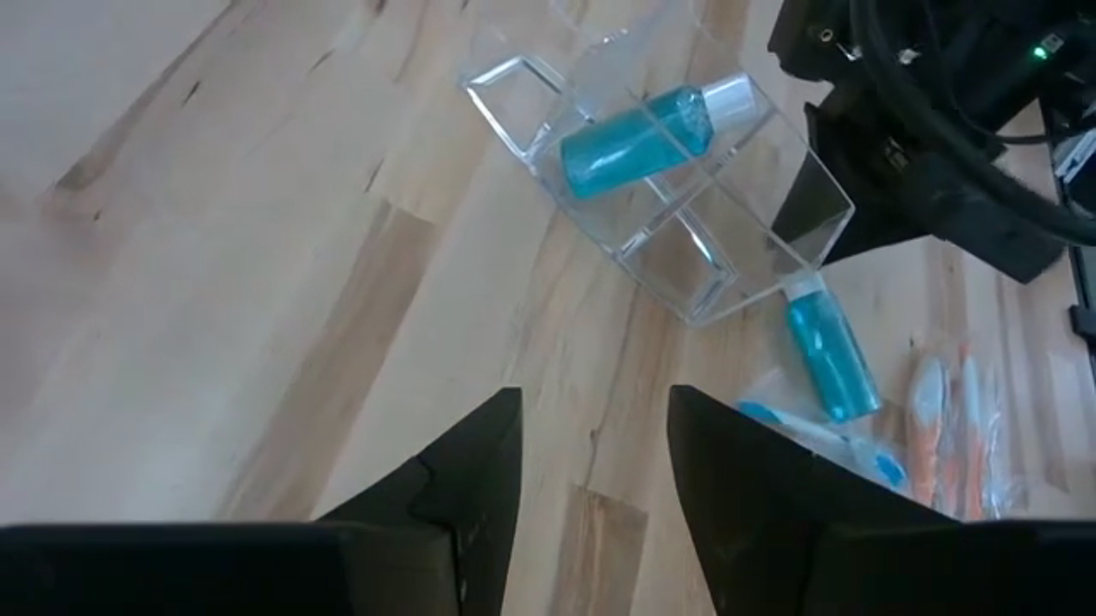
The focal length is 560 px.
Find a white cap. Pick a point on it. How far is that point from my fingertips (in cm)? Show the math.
Where the fingertips would meet: pixel (603, 410), depth ≈ 11.0 cm
White cap: pixel (732, 105), depth ≈ 23.2 cm
Ahead = object depth - fingertip depth = 23.2 - 11.0 = 12.2 cm
Right of the fingertips ≈ 6.6 cm
Down from the fingertips ≈ -10.6 cm
Straight-line distance = √(ahead² + right² + down²) = √(12.2² + 6.6² + (-10.6)²) = 17.5 cm
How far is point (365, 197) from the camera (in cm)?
24.5
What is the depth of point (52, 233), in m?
0.193
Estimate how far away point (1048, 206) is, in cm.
18.8
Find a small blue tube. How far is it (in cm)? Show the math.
Location: (824, 336)
Edge pixels: (804, 358), (853, 337)
Size in the image = √((853 - 804)² + (358 - 337)²) = 53 px
Actual size ≈ 3.1 cm
Distance from the camera = focal length × actual size / size in the image = 560 × 3.1 / 53 = 32.8 cm
